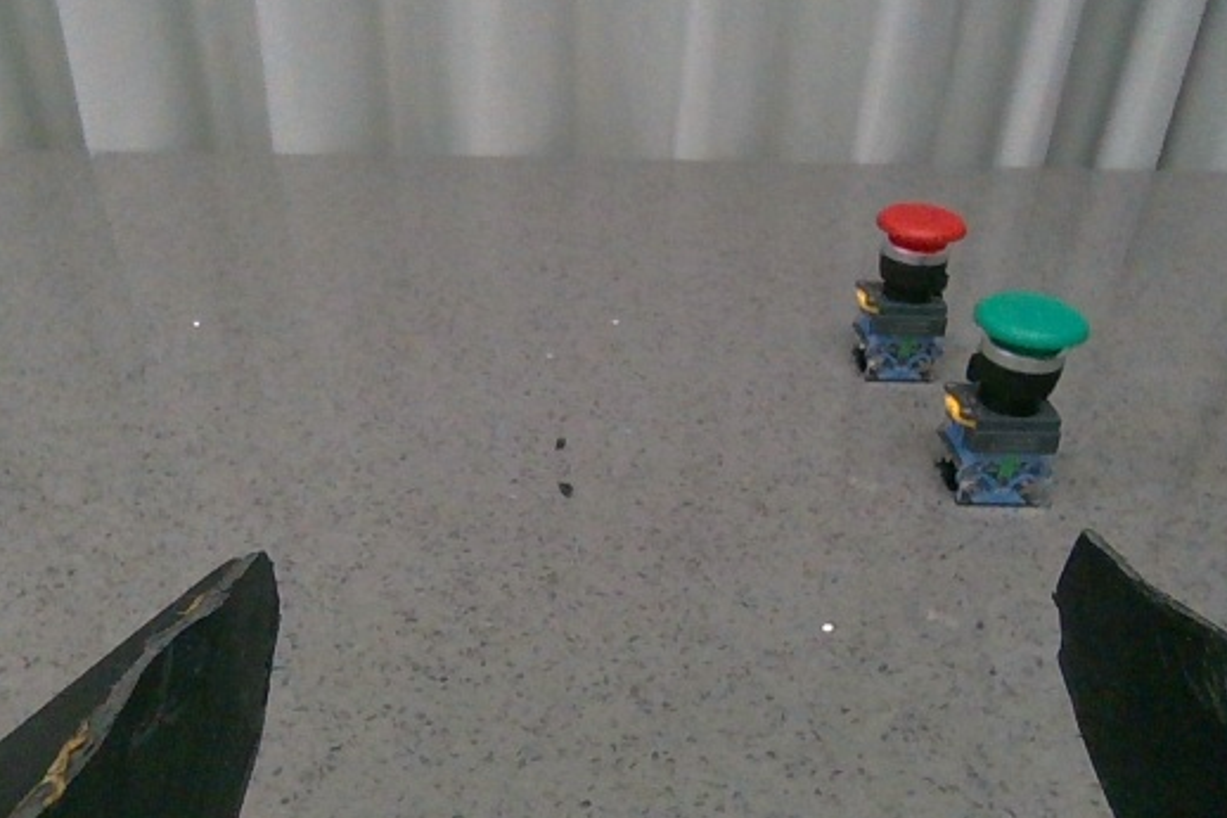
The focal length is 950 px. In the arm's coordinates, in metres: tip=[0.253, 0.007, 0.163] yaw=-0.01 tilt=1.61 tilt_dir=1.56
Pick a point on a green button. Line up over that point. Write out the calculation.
Green button: at (1022, 390)
Going straight down, the gripper lands: below the picture
Offset right in the picture ≈ 0.155 m
Offset up in the picture ≈ 0.212 m
Picture right, in the arm's axes = (cos(yaw), sin(yaw)) = (cos(-0.01), sin(-0.01)) = (1.000, -0.010)
Picture up, in the arm's axes = (-sin(yaw), cos(yaw)) = (0.010, 1.000)
Move = offset right × picture right + offset up × picture up = 0.155 × (1.000, -0.010) + 0.212 × (0.010, 1.000) = (0.157, 0.210) m
New position = tip + move = (0.253, 0.007) + (0.157, 0.210) = (0.410, 0.217) m
Distance to move = √(0.157² + 0.210²) = 0.262 m
Lined up already (within 0.02 m)? 0.262 ≥ 0.02, so no
